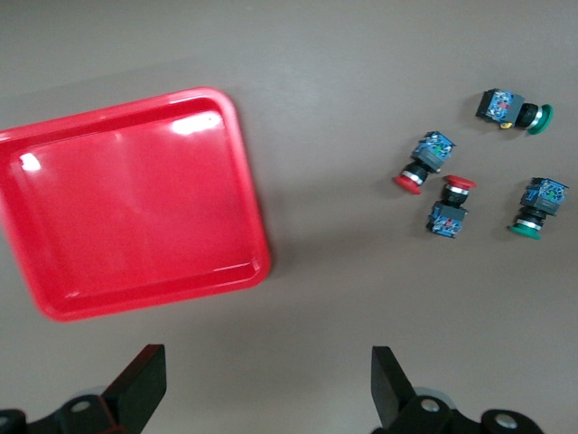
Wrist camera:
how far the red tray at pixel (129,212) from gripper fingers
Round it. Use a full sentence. The distance separating the red tray at pixel (129,212) from the fingertips is 0.39 meters.
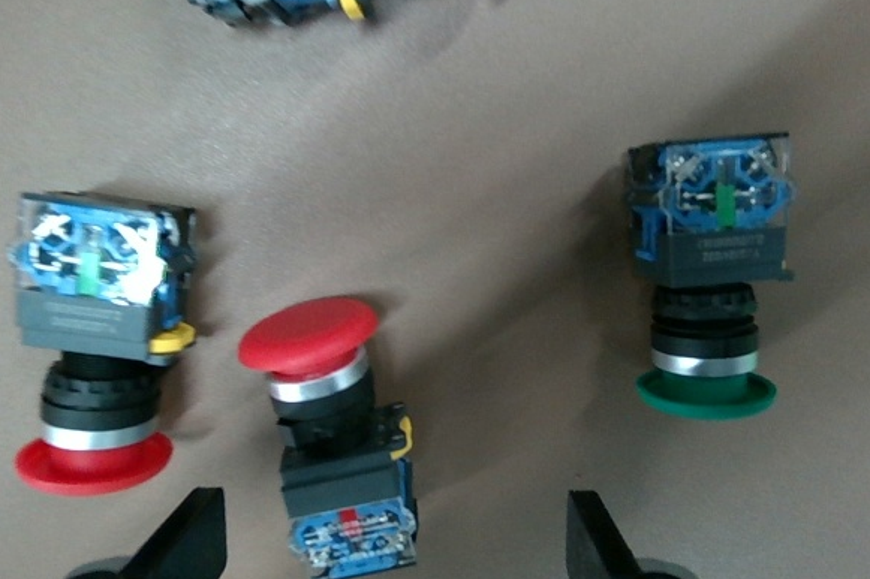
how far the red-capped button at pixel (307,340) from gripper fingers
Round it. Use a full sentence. The distance separating the red-capped button at pixel (307,340) from the fingertips is 0.05 meters.
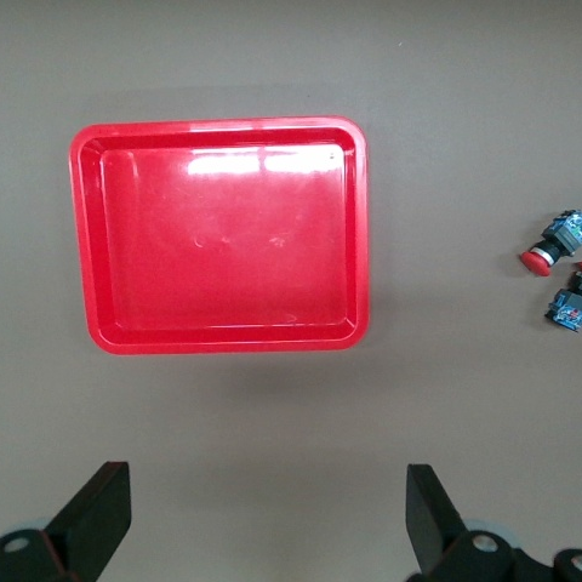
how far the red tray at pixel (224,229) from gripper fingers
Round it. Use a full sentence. The distance separating the red tray at pixel (224,229) from the fingertips is 0.43 meters.
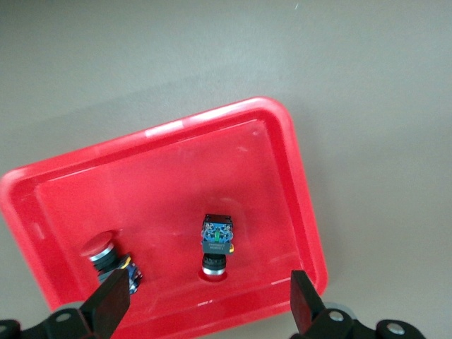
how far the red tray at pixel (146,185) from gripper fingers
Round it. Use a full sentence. The distance separating the red tray at pixel (146,185) from the fingertips is 0.19 meters.
